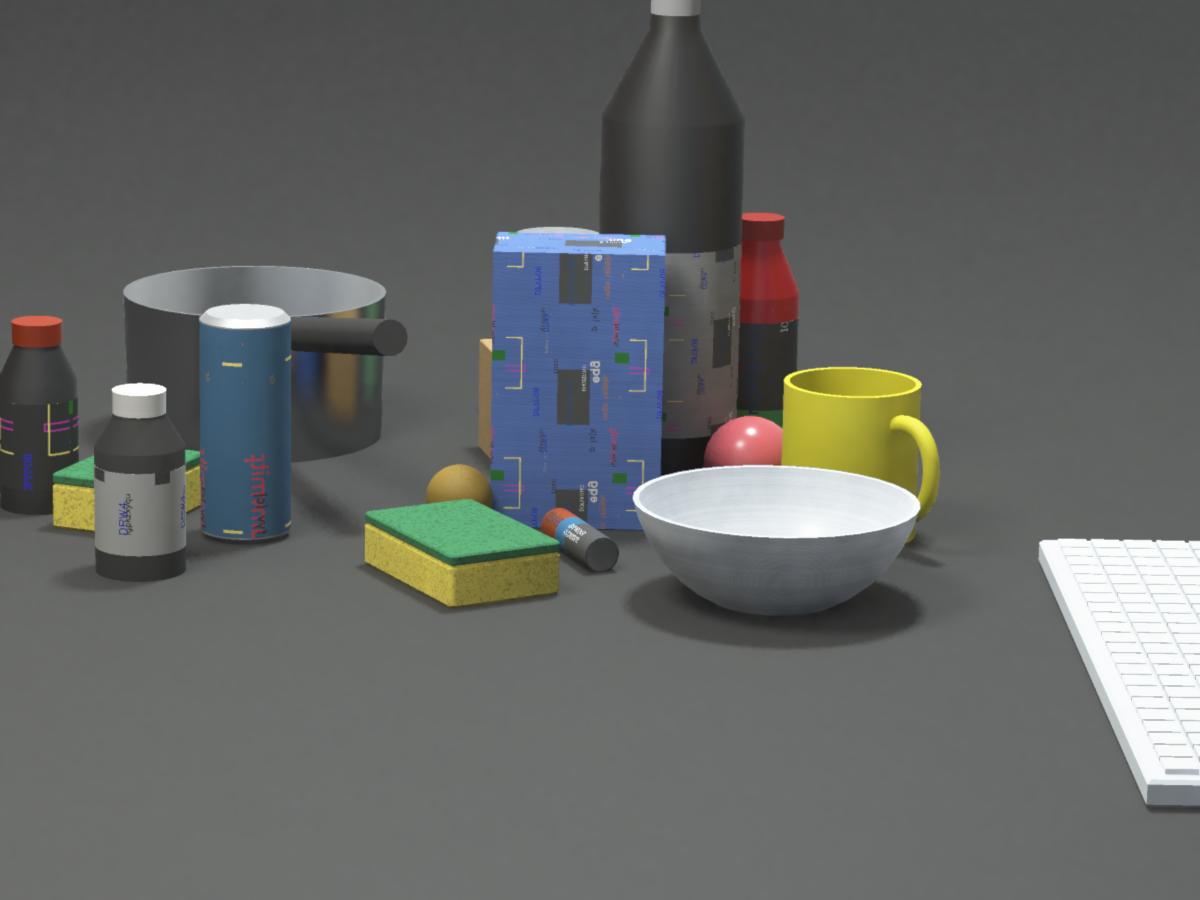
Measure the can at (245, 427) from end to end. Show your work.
True size ≈ 14.0 cm
Opposite edges: (245, 304), (245, 544)
Apparent size = 544 - 304 = 240 px
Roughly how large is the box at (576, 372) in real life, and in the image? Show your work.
True size ≈ 16.6 cm
Opposite edges: (573, 513), (579, 234)
Apparent size = sqrt((579 - 573)^2 + (513 - 234)^2) = 279 px
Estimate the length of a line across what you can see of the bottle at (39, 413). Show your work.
True size ≈ 11.9 cm
Opposite edges: (39, 316), (39, 514)
Apparent size = 514 - 316 = 198 px
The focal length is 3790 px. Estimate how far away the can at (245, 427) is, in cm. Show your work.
Depth = focal length * true size / apparent size = 3790 * 14.0 / 240 = 221.1 cm
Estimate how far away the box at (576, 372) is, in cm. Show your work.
Depth = focal length * true size / apparent size = 3790 * 16.6 / 279 = 225.5 cm
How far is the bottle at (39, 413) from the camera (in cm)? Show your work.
Depth = focal length * true size / apparent size = 3790 * 11.9 / 198 = 227.8 cm
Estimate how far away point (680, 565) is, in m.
2.075
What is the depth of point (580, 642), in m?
2.032
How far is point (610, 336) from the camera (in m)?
2.230
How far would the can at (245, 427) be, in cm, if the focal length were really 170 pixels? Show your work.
Depth = focal length * true size / apparent size = 170 * 14.0 / 240 = 9.9 cm
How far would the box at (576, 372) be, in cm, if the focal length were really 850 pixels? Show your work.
Depth = focal length * true size / apparent size = 850 * 16.6 / 279 = 50.6 cm
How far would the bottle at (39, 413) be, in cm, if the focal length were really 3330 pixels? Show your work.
Depth = focal length * true size / apparent size = 3330 * 11.9 / 198 = 200.1 cm
